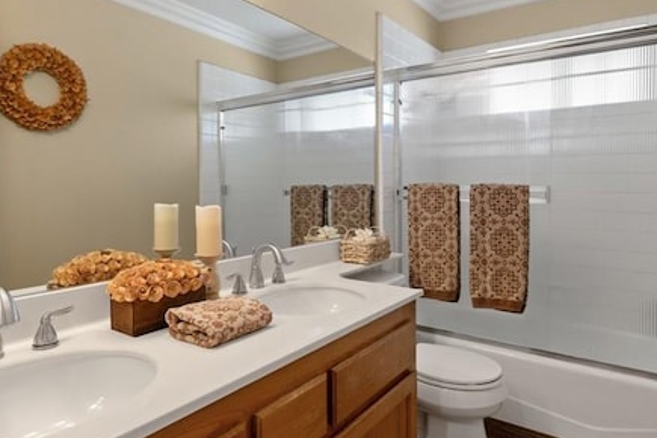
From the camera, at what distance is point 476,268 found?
238cm

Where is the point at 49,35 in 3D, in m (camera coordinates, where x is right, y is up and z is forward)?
(-0.68, 0.45, 1.05)

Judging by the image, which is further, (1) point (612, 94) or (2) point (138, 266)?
(1) point (612, 94)

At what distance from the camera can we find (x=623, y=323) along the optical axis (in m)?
2.29

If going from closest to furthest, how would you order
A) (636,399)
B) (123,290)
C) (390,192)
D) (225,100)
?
(123,290) < (225,100) < (636,399) < (390,192)

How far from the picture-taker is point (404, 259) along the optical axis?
2650 mm

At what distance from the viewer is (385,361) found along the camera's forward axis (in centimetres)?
134

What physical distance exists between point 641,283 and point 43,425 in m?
2.45

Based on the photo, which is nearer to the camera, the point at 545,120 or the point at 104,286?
the point at 104,286

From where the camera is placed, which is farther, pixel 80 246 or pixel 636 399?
pixel 636 399

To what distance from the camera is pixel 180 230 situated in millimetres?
1380

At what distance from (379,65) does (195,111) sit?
1.33 metres

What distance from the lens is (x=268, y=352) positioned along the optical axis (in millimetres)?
969

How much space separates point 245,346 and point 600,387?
1.85 m

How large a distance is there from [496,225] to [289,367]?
1.64m

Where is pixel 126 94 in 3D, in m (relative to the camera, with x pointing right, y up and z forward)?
(-0.58, 0.35, 1.24)

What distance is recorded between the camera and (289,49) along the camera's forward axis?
1870 millimetres

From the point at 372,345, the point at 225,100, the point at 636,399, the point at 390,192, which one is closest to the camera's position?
the point at 372,345

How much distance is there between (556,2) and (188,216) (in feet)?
8.94

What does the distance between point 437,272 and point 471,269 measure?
18 centimetres

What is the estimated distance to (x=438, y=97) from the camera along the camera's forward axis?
8.59 ft

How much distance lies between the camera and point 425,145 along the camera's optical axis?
8.64ft

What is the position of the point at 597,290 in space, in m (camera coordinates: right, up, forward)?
(1.35, -0.35, 2.37)
